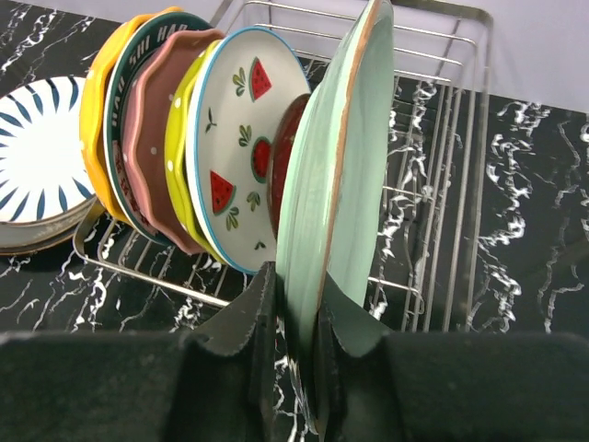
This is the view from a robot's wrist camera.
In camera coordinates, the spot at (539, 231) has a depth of 40.3 cm.
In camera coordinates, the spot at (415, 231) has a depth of 40.5 cm.
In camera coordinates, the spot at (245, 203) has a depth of 30.7 cm.
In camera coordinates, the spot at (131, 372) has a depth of 3.1 cm.
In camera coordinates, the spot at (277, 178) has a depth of 25.9 cm.
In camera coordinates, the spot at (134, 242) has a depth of 40.3 cm.
